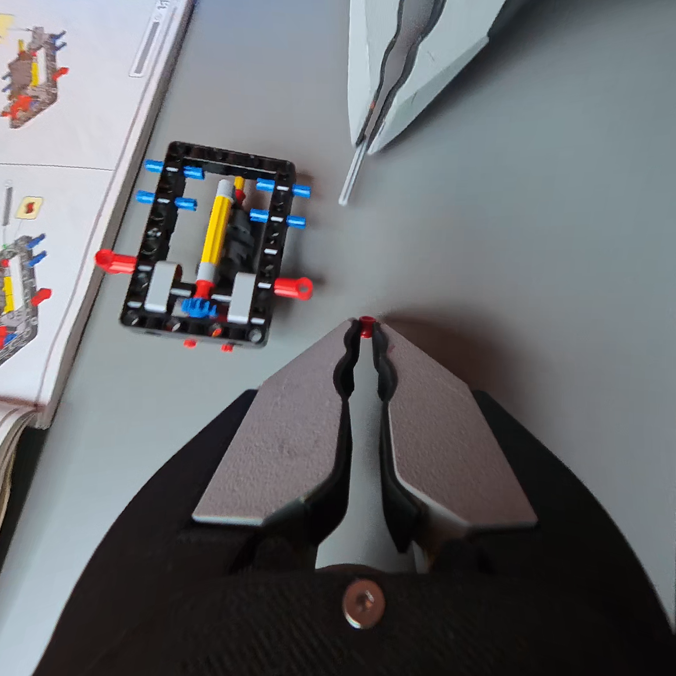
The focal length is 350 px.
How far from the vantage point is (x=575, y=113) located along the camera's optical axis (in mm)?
176

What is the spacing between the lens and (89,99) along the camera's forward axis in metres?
0.231

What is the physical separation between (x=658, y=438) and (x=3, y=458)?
271 mm

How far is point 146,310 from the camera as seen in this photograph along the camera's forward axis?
14.9 cm

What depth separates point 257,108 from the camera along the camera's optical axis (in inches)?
8.37

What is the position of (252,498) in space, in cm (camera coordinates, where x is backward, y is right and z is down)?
(-6.8, -1.6, 3.1)

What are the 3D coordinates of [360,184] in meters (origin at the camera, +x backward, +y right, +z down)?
(-0.187, 0.013, -0.078)

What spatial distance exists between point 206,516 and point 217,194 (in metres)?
0.138

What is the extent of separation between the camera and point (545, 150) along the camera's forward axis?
0.568 ft

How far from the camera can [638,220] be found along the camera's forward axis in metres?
0.155

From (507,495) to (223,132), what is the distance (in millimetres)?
228

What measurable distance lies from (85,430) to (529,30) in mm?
309

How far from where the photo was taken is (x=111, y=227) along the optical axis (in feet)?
0.666

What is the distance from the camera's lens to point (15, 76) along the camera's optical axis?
0.812 feet

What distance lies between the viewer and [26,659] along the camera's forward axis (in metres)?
0.149

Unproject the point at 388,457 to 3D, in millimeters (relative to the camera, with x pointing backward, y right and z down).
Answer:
(-74, 12, 26)

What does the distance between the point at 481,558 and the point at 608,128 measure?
213mm

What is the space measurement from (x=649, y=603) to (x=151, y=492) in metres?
0.087
